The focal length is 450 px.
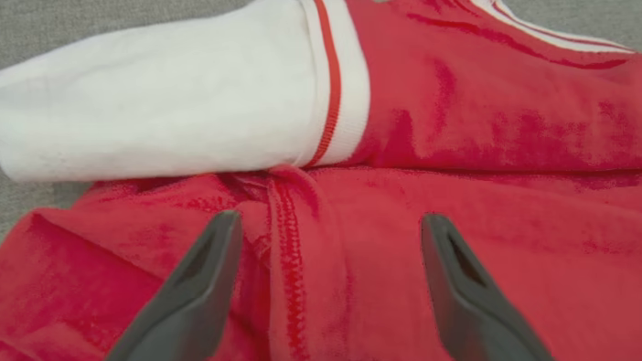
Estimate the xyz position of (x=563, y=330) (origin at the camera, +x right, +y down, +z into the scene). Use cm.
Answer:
(7.8, 4.8, 14.0)

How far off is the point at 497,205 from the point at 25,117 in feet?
0.503

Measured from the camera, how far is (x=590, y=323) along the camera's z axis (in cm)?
14.3

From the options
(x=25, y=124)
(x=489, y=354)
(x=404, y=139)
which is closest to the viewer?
(x=489, y=354)

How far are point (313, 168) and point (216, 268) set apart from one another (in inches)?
2.98

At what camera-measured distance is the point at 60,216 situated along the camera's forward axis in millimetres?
130

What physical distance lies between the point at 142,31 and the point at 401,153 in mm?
98

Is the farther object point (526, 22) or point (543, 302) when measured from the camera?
point (526, 22)

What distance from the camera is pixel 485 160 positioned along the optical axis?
0.163 m

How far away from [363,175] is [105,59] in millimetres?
93

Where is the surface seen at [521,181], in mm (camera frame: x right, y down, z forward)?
(78, 0, 172)

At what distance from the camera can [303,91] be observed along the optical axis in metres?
0.143

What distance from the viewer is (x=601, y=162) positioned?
0.170 meters

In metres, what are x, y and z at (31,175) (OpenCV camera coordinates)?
(-0.087, -0.001, 0.132)

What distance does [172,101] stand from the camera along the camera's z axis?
13.6cm

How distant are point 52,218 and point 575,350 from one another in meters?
0.166

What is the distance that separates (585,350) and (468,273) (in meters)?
0.085

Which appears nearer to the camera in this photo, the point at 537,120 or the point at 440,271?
the point at 440,271

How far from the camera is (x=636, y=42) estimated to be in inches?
8.77

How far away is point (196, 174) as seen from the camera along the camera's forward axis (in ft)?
0.472

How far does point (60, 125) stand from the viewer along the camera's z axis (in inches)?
5.04

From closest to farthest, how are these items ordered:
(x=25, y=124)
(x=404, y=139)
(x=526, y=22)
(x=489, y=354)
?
(x=489, y=354) < (x=25, y=124) < (x=404, y=139) < (x=526, y=22)

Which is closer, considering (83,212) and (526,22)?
(83,212)
